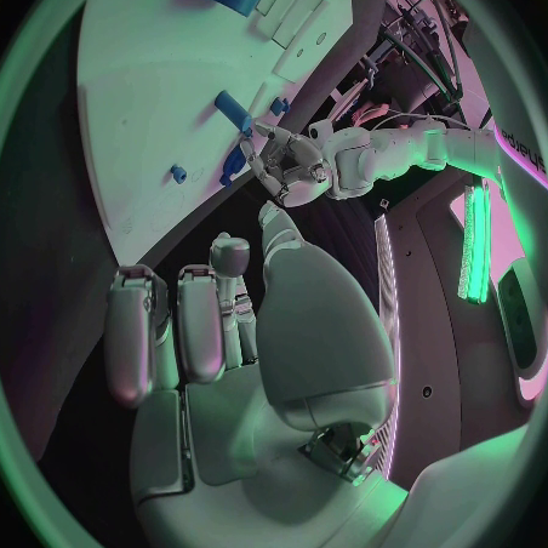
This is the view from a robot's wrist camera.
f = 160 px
**What's the camera's distance to the surface at (218, 149)?**
0.204 metres

**i need the depth for the surface at (229, 153)**
0.246 metres

**Measure the straight-line distance from the surface at (331, 238) to the surface at (175, 224).**
1.386 metres

**the depth at the surface at (359, 223)?**
2.046 metres

**From the camera, how far is the surface at (142, 216)?**
0.144 metres

**Figure out whether the surface at (244, 120) or the surface at (331, 238) is nearer the camera.**
the surface at (244, 120)

**What is the true 3D distance from the surface at (359, 223) to the surface at (218, 149)?**
2.274 metres

